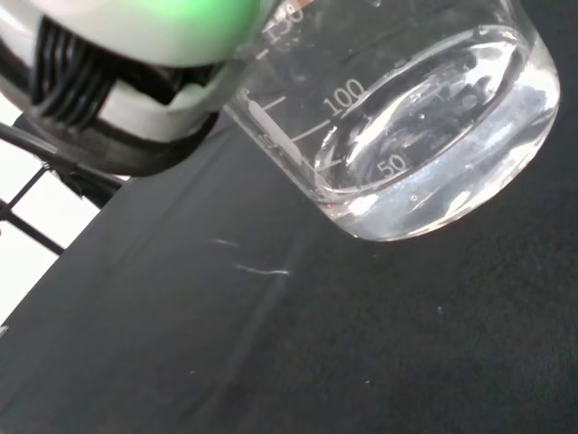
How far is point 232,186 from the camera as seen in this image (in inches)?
17.24

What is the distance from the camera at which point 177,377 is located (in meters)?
0.27

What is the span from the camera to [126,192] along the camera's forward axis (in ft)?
2.31

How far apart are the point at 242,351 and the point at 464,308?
109 mm

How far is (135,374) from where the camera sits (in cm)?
30.3

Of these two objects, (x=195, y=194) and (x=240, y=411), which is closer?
(x=240, y=411)

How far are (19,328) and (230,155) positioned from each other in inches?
10.55

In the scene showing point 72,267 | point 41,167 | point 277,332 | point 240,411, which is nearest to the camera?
point 240,411

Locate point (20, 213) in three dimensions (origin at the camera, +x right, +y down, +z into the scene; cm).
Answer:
(-40.9, -0.6, 84.1)

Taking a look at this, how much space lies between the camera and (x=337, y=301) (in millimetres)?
231

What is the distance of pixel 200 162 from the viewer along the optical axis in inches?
22.32

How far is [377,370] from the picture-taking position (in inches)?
7.38

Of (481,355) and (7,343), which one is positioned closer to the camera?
(481,355)

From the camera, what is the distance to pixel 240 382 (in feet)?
0.77

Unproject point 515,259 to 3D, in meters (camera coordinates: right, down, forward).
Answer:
(0.074, 0.014, 0.184)

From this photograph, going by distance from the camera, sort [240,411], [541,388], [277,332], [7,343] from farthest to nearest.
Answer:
1. [7,343]
2. [277,332]
3. [240,411]
4. [541,388]

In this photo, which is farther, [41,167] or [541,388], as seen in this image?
[41,167]

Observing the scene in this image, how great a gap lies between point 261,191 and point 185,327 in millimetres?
120

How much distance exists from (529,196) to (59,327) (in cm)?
39.2

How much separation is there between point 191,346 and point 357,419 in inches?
5.13

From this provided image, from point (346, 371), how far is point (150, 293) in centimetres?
21.8

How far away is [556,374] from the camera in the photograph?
0.14 metres

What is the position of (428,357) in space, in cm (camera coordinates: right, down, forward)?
(4.4, 4.4, 17.6)
